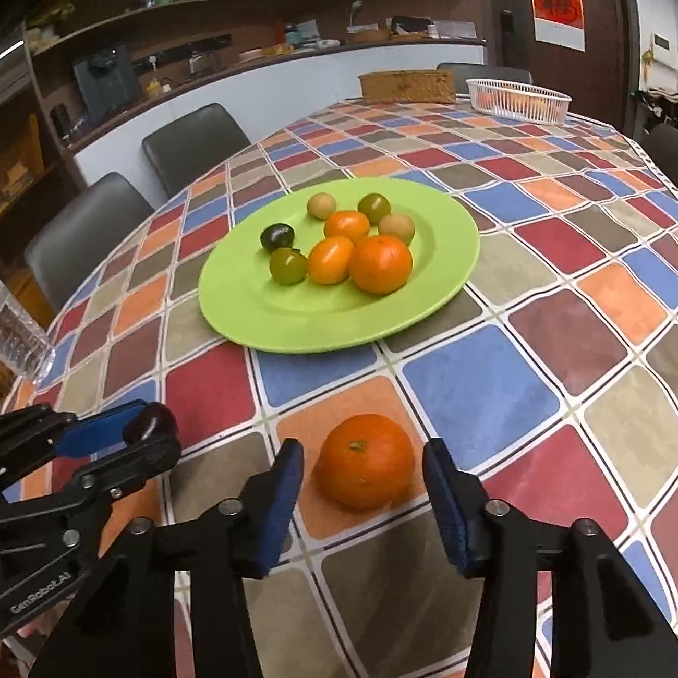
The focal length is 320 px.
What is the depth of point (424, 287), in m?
0.190
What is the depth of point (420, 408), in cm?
16.2
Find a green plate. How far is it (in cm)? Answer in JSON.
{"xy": [307, 316], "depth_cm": 19.7}
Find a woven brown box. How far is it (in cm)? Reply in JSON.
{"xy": [383, 85], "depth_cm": 63.0}
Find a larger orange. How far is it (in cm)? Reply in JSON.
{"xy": [365, 464], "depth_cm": 12.1}
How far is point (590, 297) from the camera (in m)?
0.187
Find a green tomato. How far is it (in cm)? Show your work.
Position in the image: (287, 264)
Edge pixels: (288, 247), (288, 285)
Span in the image = 285 - 247 = 38 px
Actual span: about 2.7 cm
Depth = focal length * actual span / span in the image = 320 * 2.7 / 38 = 22.7 cm
